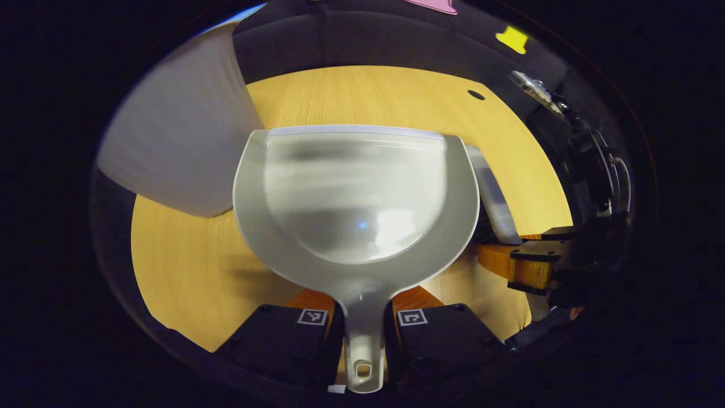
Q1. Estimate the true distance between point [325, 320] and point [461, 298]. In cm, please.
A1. around 15.5 cm

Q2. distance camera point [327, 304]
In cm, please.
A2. around 9.0 cm

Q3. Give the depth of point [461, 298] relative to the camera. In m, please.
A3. around 0.149 m

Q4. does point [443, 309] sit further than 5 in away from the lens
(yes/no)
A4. no

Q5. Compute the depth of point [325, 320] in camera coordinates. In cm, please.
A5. around 6.8 cm

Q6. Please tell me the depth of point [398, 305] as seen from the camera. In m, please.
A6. around 0.088 m

